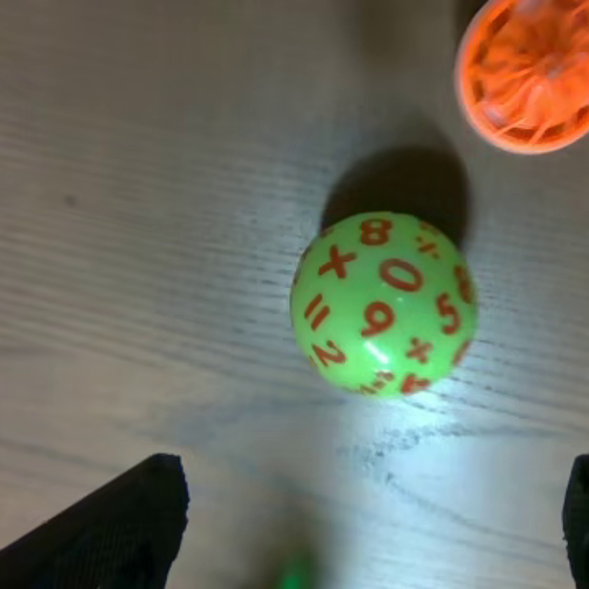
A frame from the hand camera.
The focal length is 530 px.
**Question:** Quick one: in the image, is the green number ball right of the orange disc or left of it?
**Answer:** Left.

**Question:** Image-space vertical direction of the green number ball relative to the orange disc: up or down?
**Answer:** Down.

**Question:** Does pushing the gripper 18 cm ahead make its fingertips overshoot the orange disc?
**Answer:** Yep.

